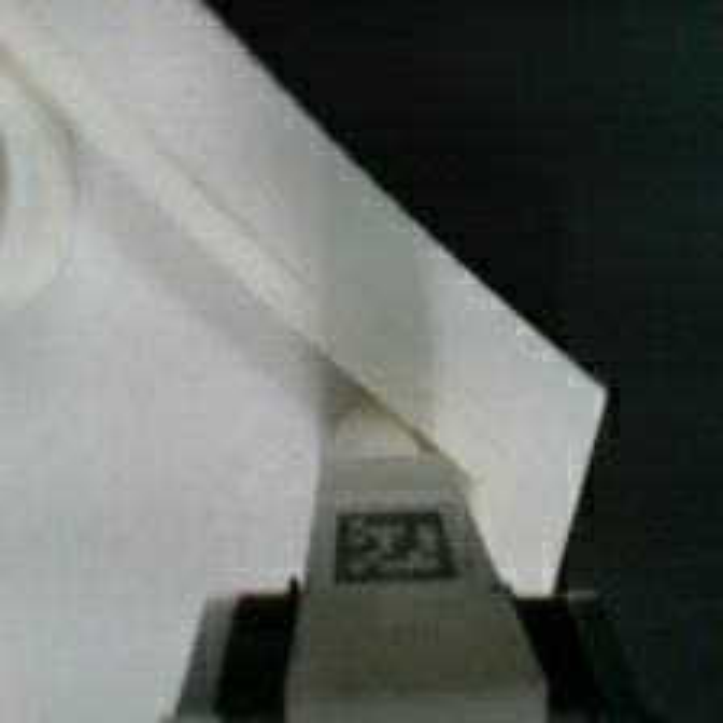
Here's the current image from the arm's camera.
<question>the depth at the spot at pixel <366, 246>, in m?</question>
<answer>0.127 m.</answer>
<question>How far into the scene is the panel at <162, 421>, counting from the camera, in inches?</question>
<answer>6.0 in.</answer>
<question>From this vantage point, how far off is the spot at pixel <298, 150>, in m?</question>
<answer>0.124 m.</answer>
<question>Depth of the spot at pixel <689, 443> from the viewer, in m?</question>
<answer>0.168 m.</answer>
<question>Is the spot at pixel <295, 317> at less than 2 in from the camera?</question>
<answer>No.</answer>
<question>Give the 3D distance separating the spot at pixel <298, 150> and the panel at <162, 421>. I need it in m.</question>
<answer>0.066 m.</answer>
